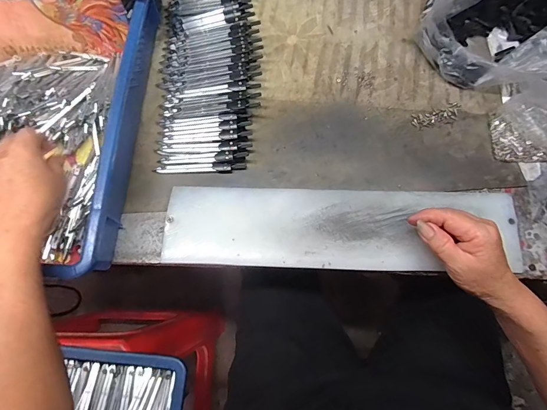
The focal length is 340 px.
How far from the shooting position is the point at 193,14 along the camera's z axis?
0.48 metres

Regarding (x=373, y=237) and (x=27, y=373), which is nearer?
(x=27, y=373)

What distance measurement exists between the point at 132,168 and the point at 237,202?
14.5 cm

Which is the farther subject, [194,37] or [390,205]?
[194,37]

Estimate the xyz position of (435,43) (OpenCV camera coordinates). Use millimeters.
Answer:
(207, -207, 437)

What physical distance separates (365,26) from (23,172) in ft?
1.50

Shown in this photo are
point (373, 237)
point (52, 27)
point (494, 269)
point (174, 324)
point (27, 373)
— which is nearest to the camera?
point (27, 373)

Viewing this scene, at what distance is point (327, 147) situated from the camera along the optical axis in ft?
1.43

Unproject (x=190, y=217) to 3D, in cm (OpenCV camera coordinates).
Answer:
(-9.8, 1.4, 40.3)

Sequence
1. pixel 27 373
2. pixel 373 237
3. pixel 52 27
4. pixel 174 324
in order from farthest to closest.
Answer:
pixel 174 324, pixel 52 27, pixel 373 237, pixel 27 373

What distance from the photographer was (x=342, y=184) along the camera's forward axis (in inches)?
16.46

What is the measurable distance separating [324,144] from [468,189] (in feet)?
0.59

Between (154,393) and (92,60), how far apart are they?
459mm

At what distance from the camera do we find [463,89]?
45.0 centimetres

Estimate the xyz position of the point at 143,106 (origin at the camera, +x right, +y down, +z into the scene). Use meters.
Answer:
(-0.175, -0.132, 0.460)

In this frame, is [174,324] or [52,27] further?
[174,324]

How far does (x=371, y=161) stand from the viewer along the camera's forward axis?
43.0cm

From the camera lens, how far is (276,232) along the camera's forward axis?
39.4 cm

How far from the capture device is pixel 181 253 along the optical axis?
1.285 feet

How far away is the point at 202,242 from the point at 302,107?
0.722ft

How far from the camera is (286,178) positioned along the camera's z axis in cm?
42.4

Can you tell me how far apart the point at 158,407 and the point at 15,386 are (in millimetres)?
257

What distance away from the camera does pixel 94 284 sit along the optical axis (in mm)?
1012
